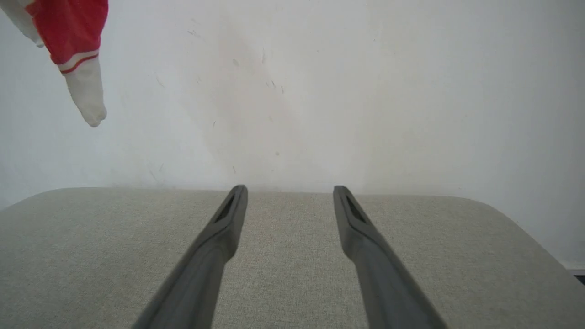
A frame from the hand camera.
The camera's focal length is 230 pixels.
What's the additional depth of the point at (247, 89) compared with the point at (435, 30), in centimeters? 10.5 centimetres
Which is the closer of the two, the point at (533, 303) or the point at (261, 51)? the point at (533, 303)
What's the camera depth reading for the point at (457, 130), in centimeters? 47.3 centimetres
How far from the camera would you say the point at (295, 75) is, in centimeters? 48.1 centimetres
What distance separates the point at (243, 68) from the camera, in centimeters? 49.3 centimetres
